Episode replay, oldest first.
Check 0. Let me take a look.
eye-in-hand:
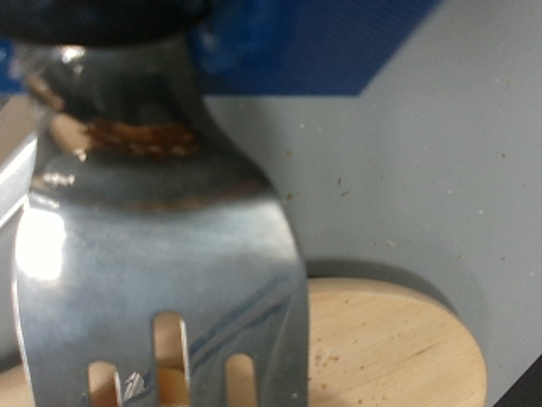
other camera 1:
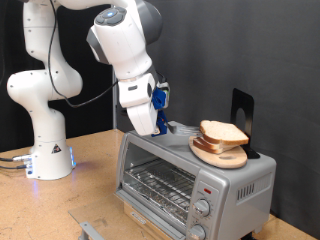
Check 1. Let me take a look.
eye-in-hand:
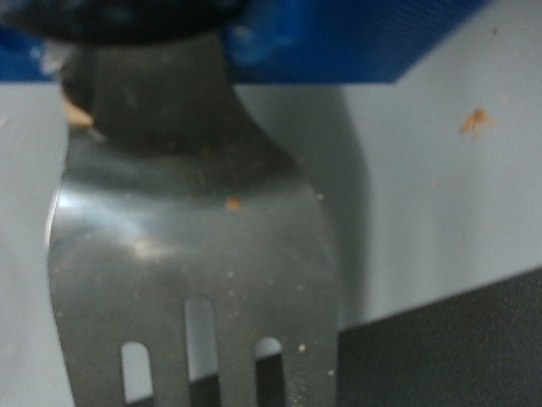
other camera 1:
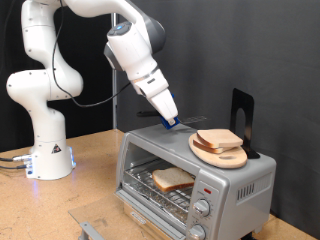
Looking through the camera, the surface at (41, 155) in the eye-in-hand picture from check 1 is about 4.0 inches away.
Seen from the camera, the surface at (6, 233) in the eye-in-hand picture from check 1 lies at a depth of 4.3 inches.
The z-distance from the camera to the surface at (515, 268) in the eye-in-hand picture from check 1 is 4.7 inches.
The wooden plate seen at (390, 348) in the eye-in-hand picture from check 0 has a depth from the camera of 5.7 inches.
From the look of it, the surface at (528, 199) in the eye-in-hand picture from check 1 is 4.3 inches from the camera.
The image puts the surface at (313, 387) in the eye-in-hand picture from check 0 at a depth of 5.5 inches.
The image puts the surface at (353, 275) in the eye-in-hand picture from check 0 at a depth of 6.1 inches.
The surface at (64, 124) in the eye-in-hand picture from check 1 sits 3.9 inches from the camera.
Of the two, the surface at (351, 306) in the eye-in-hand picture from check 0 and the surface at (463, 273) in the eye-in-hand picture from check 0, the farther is the surface at (463, 273) in the eye-in-hand picture from check 0.
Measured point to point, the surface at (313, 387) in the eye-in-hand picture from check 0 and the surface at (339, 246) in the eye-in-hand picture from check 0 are 1.5 inches apart.
